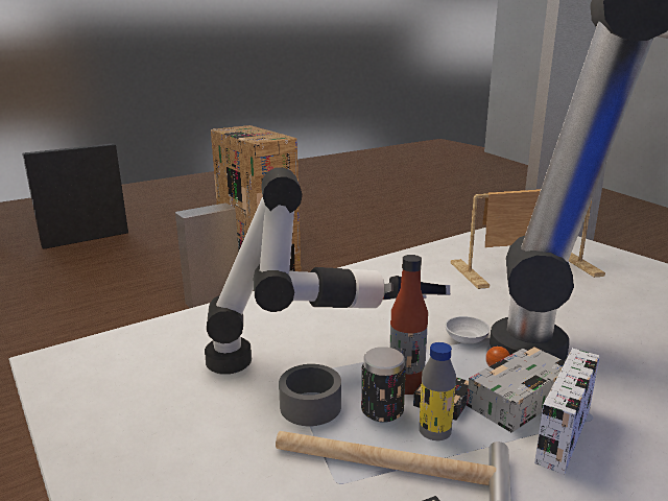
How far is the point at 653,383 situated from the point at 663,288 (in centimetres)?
43.9

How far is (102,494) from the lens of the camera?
2.427 feet

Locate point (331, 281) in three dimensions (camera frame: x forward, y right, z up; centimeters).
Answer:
(92.5, -0.4, -5.0)

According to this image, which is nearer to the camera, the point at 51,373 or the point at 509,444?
the point at 509,444

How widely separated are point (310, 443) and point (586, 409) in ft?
1.352

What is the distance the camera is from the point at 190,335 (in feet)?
3.695

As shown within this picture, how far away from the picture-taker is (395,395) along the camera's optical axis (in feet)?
2.792

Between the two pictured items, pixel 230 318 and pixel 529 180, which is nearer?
pixel 230 318

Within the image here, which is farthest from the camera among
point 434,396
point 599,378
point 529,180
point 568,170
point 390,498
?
point 529,180

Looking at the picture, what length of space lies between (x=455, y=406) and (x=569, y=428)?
6.88 inches

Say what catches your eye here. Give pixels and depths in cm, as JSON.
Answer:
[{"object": "bowl", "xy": [467, 329], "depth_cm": 112.8}, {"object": "bottle", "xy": [437, 394], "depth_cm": 80.2}, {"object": "box", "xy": [566, 410], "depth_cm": 73.6}]

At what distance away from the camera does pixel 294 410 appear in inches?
33.84

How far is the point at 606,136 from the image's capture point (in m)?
0.877

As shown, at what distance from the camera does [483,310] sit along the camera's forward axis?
121.9 centimetres

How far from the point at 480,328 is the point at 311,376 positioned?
37.6 cm

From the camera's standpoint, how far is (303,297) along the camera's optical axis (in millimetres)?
921

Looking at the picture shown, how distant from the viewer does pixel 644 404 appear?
35.81 inches

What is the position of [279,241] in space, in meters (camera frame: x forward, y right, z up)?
(0.901, -0.087, 0.014)
